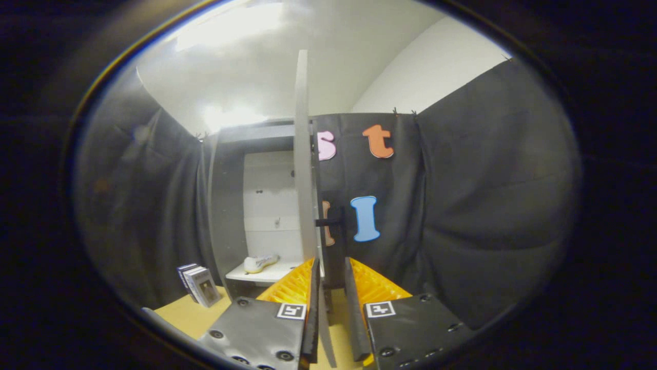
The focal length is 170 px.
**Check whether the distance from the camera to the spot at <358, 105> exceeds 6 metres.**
No.

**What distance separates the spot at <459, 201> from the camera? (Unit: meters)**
0.717 metres.

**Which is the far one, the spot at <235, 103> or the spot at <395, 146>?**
The spot at <235, 103>.

